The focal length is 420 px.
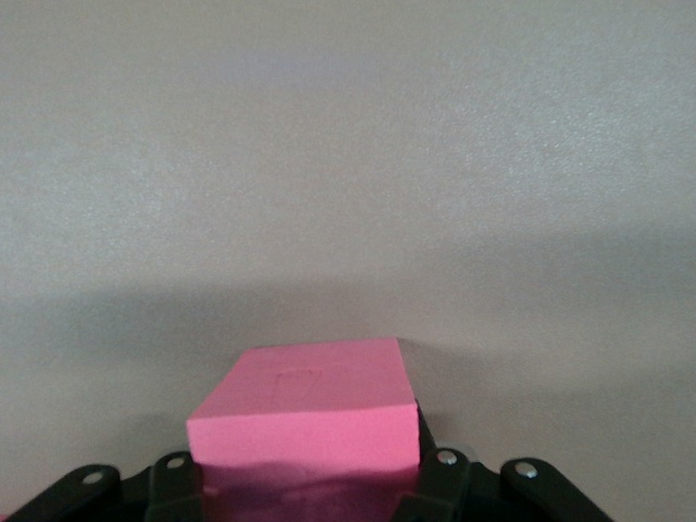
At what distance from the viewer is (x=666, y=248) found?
154 mm

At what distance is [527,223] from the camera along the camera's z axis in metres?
0.16

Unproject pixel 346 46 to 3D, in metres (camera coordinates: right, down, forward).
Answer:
(-0.002, -0.081, 0.156)

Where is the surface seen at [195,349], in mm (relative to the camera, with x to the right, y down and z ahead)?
(-62, 35, 167)

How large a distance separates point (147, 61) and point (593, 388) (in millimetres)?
212

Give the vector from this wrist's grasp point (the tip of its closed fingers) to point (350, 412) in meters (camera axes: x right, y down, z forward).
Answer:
(0.011, -0.023, -0.061)

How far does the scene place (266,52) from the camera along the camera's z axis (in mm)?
157

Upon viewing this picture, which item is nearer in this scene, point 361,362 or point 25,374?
point 361,362

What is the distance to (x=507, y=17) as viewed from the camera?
15.2 cm

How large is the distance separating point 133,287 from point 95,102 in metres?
0.07

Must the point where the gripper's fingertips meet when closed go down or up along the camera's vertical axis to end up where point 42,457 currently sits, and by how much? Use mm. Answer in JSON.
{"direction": "down", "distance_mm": 22}

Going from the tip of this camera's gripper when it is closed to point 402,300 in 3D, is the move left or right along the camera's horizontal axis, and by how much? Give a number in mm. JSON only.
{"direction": "right", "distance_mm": 31}

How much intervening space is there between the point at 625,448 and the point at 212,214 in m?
0.18

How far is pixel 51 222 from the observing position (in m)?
0.17

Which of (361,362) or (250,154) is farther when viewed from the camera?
(250,154)

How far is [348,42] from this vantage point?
0.16m

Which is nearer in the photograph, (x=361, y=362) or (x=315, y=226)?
(x=361, y=362)

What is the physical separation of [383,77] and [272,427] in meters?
0.12

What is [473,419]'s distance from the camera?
16.3 cm

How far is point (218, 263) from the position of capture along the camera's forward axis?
0.538ft

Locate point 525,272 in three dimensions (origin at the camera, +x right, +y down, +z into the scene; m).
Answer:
(0.066, 0.004, 0.158)

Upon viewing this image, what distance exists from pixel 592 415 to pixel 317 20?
0.18 metres

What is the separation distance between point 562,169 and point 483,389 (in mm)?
88

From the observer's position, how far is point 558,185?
0.508ft

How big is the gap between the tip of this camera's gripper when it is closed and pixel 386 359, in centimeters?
4.4
